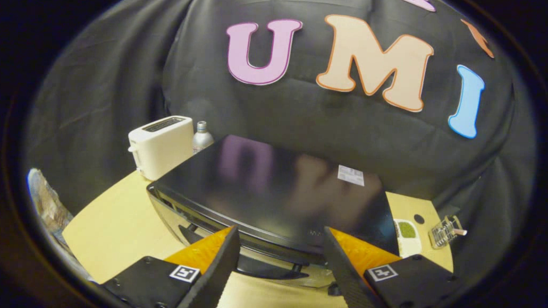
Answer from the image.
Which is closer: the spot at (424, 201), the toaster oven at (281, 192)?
the toaster oven at (281, 192)

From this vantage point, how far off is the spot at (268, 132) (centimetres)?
approx. 68.6 centimetres

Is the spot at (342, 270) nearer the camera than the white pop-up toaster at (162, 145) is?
yes

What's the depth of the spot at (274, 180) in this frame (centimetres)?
approx. 24.5 centimetres

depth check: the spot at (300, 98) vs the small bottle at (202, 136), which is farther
the spot at (300, 98)

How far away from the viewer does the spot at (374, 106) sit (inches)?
approx. 19.0 inches

